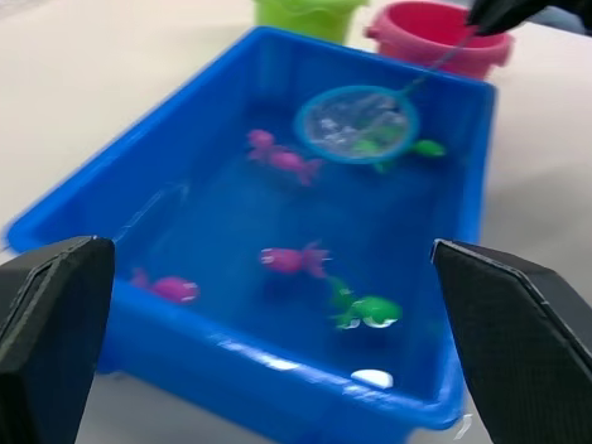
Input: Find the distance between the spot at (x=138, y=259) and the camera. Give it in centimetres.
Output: 28.0 centimetres
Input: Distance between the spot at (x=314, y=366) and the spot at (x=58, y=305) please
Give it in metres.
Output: 0.124 metres
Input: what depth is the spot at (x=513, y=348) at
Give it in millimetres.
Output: 75 millimetres
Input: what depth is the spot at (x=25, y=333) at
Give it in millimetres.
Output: 59 millimetres
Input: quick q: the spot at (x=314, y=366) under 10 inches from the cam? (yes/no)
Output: yes
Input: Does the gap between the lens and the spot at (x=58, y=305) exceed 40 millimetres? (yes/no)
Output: yes
